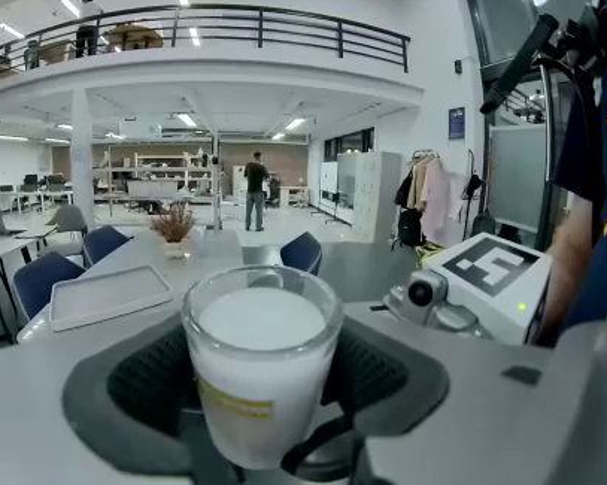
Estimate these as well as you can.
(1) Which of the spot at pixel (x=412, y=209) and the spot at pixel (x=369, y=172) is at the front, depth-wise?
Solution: The spot at pixel (x=412, y=209).
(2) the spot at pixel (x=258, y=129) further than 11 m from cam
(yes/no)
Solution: No.
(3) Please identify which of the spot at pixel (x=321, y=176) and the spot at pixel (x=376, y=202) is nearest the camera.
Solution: The spot at pixel (x=376, y=202).
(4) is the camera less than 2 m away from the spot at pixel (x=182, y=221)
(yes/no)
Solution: Yes.
